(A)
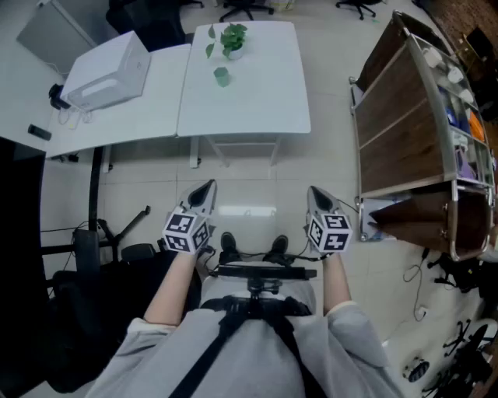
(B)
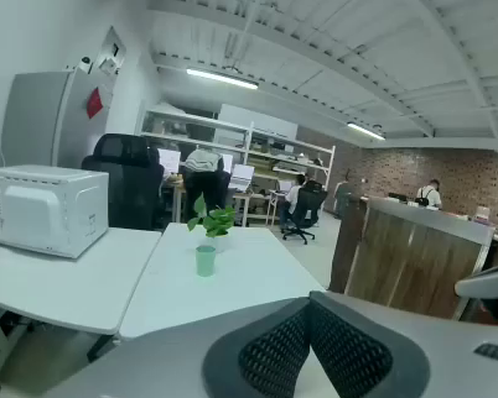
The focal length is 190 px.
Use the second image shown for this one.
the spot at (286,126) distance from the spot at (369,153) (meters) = 2.79
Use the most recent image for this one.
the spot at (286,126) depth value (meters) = 5.80
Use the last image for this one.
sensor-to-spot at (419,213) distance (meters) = 0.65
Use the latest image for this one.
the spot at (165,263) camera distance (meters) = 0.65
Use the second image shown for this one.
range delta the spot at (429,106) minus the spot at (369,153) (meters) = -2.59
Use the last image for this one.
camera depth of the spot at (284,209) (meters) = 3.26
